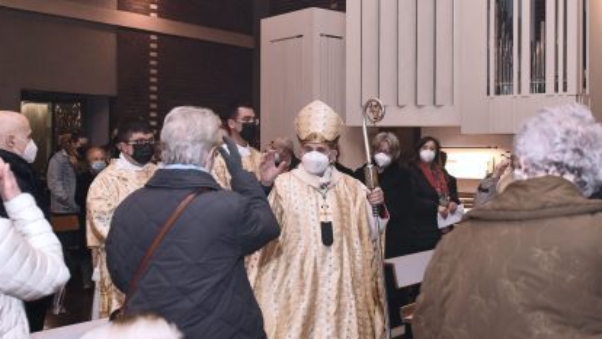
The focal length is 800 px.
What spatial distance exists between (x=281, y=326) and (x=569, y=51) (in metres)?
5.32

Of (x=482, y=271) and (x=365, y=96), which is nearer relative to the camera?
(x=482, y=271)

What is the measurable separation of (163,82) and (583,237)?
963 centimetres

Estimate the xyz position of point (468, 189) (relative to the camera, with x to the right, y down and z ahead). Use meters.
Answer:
(1.92, 0.23, 9.02)

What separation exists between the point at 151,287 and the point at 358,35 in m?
6.95

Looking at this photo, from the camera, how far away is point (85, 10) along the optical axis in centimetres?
1000

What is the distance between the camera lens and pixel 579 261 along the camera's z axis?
1656 millimetres

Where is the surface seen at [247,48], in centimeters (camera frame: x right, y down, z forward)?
(-79, -181, 1201)

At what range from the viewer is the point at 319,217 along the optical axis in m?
3.34

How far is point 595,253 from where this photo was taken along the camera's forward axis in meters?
1.65

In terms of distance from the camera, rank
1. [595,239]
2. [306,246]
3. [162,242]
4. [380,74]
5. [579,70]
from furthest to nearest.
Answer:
[380,74], [579,70], [306,246], [162,242], [595,239]

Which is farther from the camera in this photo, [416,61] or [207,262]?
[416,61]

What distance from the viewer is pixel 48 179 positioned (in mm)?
7996

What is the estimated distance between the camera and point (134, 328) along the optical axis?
1.37 m

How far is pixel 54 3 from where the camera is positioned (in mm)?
9739

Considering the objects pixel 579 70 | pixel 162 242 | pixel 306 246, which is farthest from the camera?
pixel 579 70

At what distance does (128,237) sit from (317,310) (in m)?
1.16

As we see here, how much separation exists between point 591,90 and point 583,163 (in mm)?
6198

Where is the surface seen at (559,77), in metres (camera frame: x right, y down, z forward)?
(2.50, -0.89, 7.58)

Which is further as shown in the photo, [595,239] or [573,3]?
[573,3]

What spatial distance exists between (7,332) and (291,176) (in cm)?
163

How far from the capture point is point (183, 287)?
2.31 meters

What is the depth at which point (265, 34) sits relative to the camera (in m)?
9.89
